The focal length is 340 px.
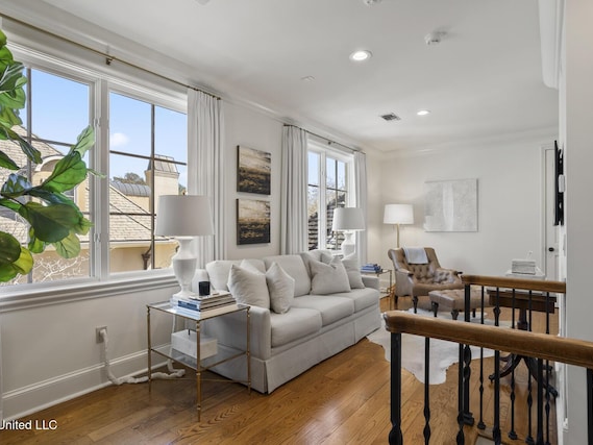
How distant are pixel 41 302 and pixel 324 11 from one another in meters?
2.76

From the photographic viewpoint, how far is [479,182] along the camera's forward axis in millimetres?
5628

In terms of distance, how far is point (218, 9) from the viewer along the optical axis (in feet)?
7.65

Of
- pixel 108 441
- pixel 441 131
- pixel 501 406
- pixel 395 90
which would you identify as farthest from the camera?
pixel 441 131

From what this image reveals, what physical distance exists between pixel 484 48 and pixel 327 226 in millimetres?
3150

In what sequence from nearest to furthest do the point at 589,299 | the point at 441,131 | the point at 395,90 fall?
the point at 589,299
the point at 395,90
the point at 441,131

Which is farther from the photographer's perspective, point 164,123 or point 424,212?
point 424,212

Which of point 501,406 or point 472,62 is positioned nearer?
point 501,406

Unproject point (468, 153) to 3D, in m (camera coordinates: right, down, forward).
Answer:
(2.92, -1.17, 5.75)

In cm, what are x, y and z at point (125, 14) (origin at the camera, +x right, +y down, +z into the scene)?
(-119, -146, 239)

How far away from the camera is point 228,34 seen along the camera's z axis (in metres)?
2.64

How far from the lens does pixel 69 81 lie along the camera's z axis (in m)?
2.56

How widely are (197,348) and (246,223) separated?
1676mm

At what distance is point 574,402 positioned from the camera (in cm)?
155

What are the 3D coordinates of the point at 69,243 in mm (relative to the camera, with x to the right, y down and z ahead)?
(-474, 44, 713)

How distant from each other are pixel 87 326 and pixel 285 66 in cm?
272

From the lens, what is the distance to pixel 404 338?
145 inches

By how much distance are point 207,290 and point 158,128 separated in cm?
162

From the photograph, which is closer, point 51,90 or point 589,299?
point 589,299

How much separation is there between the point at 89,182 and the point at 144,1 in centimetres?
136

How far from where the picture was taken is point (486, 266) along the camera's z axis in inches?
219

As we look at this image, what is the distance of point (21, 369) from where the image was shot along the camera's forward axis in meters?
2.22

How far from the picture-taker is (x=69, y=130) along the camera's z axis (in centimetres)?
255
